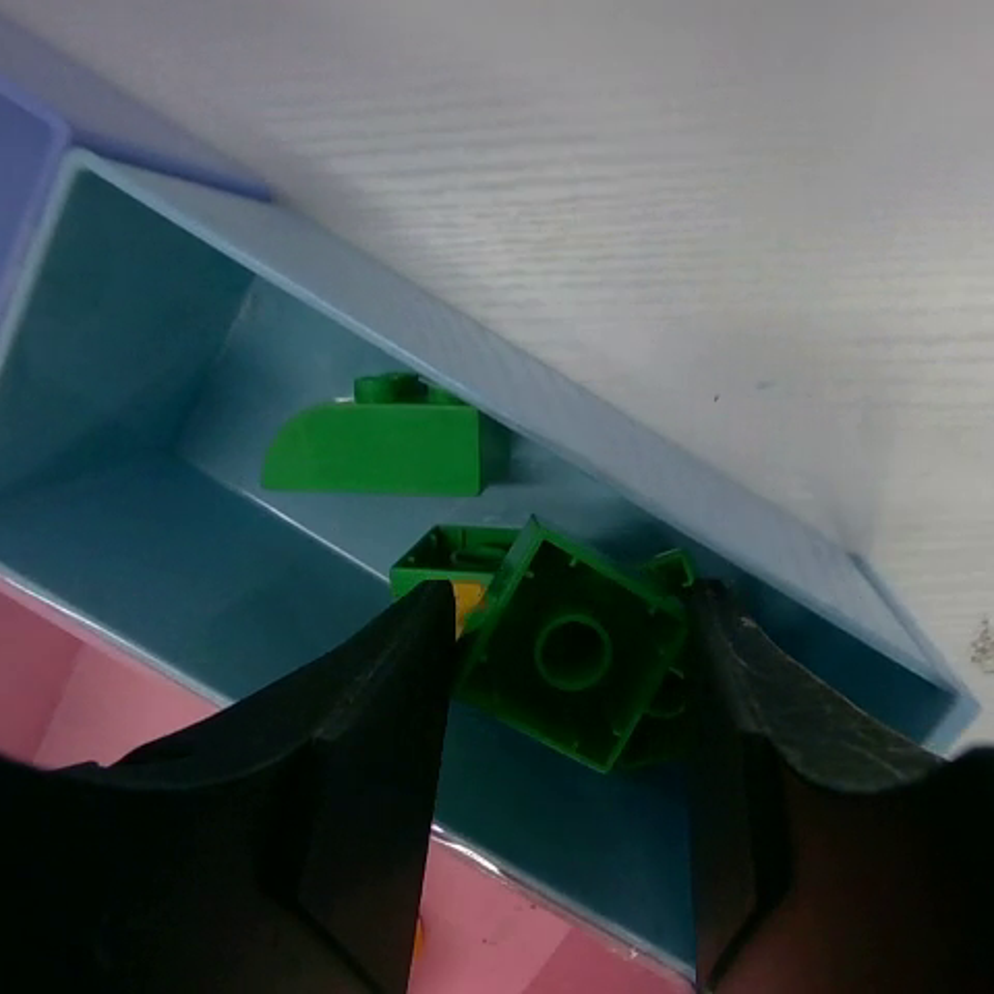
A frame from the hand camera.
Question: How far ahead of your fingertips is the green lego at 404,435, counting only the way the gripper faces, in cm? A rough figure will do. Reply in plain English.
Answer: Still 3 cm.

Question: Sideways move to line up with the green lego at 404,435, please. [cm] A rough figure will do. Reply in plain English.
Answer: It comes to 3 cm to the left.

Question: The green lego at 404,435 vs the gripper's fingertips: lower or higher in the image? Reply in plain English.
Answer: The green lego at 404,435 is higher in the image.

